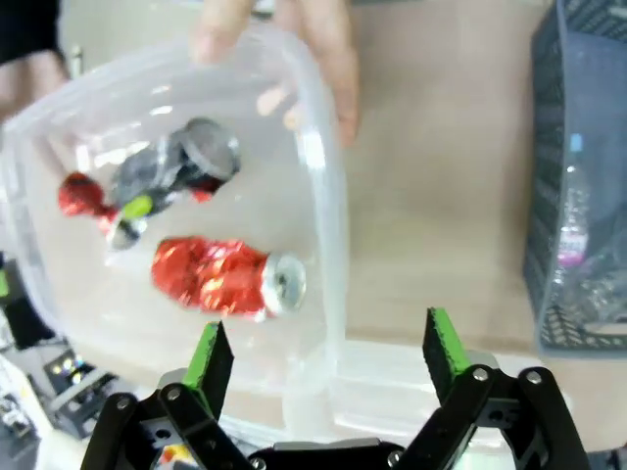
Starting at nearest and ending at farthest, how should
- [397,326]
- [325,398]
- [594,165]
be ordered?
[594,165] → [397,326] → [325,398]

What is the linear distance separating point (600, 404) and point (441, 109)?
1.513 feet

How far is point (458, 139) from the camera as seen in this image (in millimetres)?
326

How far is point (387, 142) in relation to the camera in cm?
35.2

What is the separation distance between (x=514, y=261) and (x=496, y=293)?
0.042 metres

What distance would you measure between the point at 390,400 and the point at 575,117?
0.419 metres

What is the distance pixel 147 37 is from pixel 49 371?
8.203 ft

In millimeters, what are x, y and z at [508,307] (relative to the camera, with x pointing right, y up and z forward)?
(223, -76, 359)

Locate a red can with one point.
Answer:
(225, 279)

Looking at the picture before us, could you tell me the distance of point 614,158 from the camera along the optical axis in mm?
266

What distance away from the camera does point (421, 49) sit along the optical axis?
308 millimetres

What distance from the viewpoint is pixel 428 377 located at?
1.377ft

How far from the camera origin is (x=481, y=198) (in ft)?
1.104

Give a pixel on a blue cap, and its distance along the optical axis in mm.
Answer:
(577, 147), 280 mm

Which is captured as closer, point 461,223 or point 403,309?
point 461,223

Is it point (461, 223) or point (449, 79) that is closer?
point (449, 79)

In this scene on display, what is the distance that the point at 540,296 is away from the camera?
24.4cm

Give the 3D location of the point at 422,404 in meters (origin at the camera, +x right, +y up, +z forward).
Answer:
(0.149, -0.223, 0.435)

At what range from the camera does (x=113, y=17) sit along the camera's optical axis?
0.408 metres
